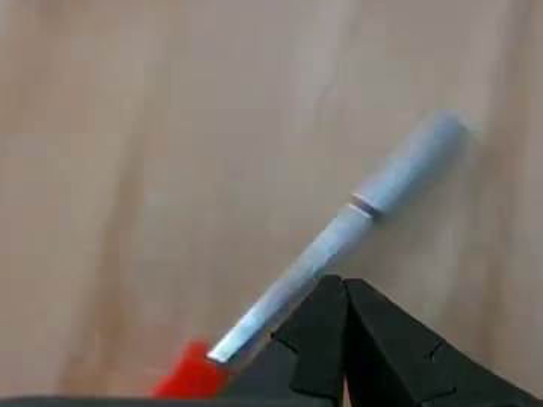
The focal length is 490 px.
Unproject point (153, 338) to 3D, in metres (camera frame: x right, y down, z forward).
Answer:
(-0.027, 0.031, 0.113)

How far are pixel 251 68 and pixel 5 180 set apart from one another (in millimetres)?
65

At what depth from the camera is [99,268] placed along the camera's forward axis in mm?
116

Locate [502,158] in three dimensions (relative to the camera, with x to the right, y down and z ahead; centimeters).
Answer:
(5.8, -1.1, 12.0)

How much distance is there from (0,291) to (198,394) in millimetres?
52

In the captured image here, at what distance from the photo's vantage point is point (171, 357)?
0.370 feet

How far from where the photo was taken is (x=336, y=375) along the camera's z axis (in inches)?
2.56

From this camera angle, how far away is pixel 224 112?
0.122 meters

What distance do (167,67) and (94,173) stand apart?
32mm

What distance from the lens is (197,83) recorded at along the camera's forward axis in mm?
123

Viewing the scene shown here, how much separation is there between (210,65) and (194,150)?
0.022 metres

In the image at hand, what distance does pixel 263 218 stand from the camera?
11.8cm

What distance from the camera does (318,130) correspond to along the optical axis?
0.397ft

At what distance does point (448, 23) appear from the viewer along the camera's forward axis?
12.5 cm

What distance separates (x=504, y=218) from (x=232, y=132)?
2.75 inches

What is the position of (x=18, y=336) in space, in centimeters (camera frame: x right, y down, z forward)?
(-5.8, 3.1, 11.4)

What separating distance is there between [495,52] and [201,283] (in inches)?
3.71

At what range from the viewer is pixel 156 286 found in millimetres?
115
